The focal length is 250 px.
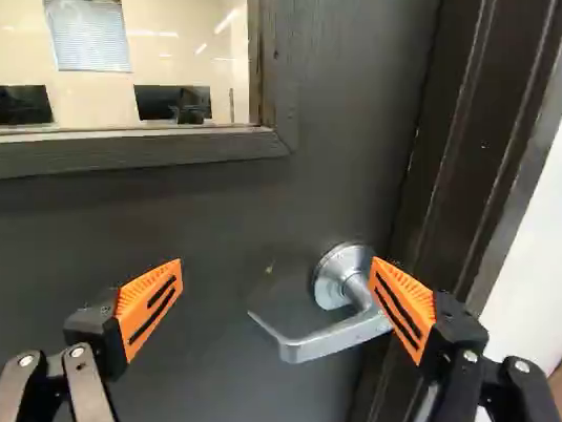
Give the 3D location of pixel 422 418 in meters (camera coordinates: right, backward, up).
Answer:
(0.185, -0.329, -0.271)

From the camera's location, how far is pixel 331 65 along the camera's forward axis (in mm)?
200

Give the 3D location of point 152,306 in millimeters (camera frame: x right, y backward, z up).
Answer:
(-75, -143, -56)

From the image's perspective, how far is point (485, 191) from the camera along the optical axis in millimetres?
216

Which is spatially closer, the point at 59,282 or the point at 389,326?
the point at 59,282

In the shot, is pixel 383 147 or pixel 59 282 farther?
pixel 383 147

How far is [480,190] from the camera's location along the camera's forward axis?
0.720 ft

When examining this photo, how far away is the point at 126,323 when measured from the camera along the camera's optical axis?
119 mm

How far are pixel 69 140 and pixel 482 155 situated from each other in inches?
11.98

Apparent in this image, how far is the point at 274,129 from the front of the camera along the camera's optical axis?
0.19 metres

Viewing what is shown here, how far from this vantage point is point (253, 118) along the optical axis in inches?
8.14

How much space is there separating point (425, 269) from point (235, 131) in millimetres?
245

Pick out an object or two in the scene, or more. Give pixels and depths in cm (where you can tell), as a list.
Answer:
- window blind (86,34)
- silver lever handle (325,343): 21.2 cm

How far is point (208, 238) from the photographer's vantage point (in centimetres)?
21.0

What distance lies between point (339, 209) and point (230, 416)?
0.961ft

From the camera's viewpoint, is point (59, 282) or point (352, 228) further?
point (352, 228)

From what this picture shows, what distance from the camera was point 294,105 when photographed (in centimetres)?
19.0

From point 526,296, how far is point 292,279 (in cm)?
36.7
